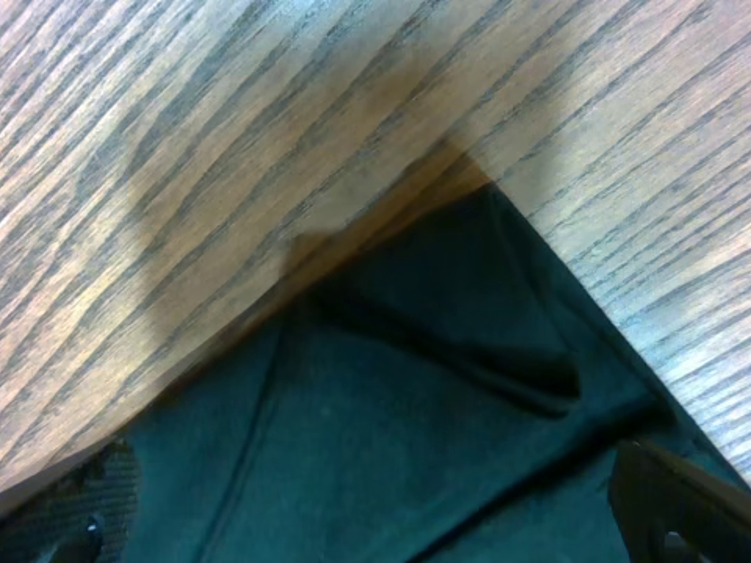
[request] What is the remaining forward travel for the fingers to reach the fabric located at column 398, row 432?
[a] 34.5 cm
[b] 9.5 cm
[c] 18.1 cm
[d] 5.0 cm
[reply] [d] 5.0 cm
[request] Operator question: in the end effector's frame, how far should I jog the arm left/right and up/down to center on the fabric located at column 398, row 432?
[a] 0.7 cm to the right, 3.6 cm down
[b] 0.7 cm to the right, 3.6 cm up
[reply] [a] 0.7 cm to the right, 3.6 cm down
